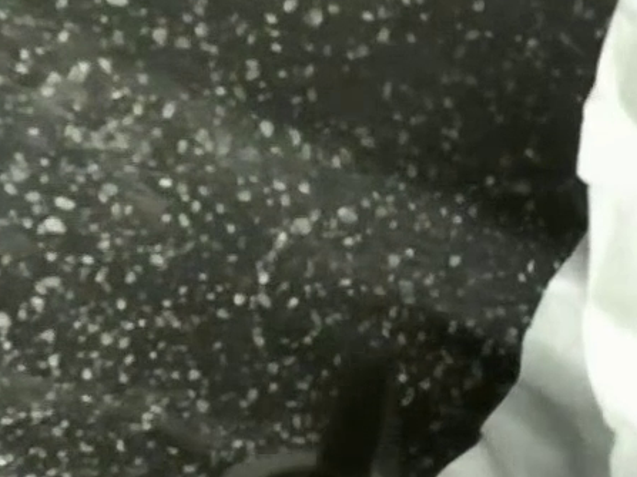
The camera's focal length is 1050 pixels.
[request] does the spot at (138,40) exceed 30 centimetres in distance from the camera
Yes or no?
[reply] no
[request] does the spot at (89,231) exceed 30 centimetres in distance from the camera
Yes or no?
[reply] no
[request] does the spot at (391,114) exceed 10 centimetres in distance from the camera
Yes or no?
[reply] yes
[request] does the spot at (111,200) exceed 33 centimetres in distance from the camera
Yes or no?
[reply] no
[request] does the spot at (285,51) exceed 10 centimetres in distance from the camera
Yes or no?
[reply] yes
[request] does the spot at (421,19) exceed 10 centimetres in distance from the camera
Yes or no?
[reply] yes
